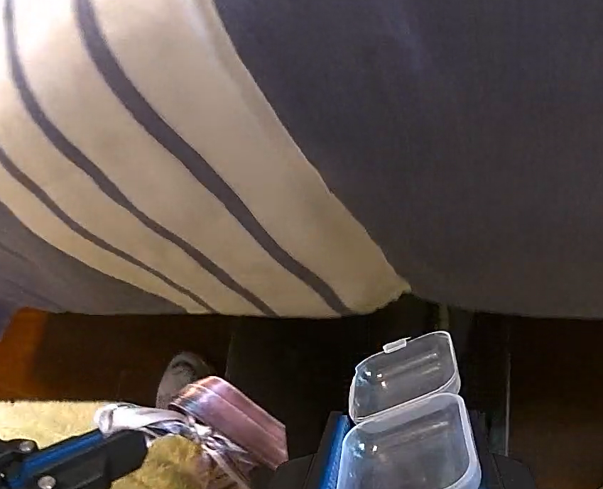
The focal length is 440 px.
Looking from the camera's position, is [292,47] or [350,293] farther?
[350,293]

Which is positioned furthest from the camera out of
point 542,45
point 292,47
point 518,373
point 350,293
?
point 518,373

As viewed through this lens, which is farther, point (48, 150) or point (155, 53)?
point (48, 150)

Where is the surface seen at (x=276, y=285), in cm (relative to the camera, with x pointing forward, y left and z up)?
(24.4, 1.4, -2.3)

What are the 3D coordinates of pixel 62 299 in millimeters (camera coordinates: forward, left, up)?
(404, 251, -45)

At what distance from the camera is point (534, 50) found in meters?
0.086

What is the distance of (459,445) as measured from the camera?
0.287 ft

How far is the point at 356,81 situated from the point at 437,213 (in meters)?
0.065

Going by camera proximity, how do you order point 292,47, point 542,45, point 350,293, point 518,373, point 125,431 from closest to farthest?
point 542,45 → point 292,47 → point 125,431 → point 350,293 → point 518,373

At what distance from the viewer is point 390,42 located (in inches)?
3.89

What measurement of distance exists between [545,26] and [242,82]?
0.267ft

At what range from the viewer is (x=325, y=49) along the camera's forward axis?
0.346 ft

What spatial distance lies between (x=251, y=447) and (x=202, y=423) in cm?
2.5

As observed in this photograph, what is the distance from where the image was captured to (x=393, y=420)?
0.108 metres

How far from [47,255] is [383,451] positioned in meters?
0.278

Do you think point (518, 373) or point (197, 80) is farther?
point (518, 373)

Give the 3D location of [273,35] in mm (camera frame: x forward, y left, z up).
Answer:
(106, 10, 55)

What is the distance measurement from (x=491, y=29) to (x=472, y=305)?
178 mm

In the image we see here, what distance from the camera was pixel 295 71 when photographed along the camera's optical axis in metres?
0.114

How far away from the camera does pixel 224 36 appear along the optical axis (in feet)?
0.358

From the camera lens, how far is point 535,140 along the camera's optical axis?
0.110 meters

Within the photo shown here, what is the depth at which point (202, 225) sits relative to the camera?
0.200 m

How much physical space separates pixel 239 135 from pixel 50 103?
8.3 centimetres
